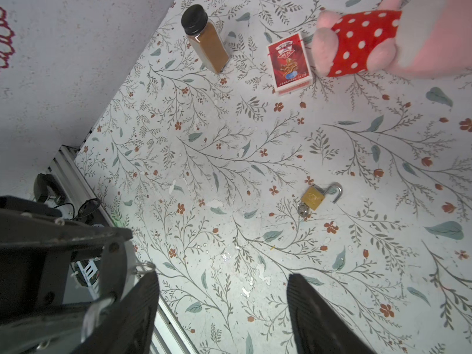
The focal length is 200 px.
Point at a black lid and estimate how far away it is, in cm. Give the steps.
Position in the image: (195, 20)
Edge pixels: (182, 26), (206, 13)
Size in the image = sqrt((206 - 182)^2 + (26 - 13)^2) = 27 px
Real size: about 4.2 cm
Depth = focal length * real size / size in the image = 200 * 4.2 / 27 = 31.1 cm
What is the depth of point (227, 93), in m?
0.389
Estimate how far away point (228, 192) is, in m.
0.349
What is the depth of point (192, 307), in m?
0.335
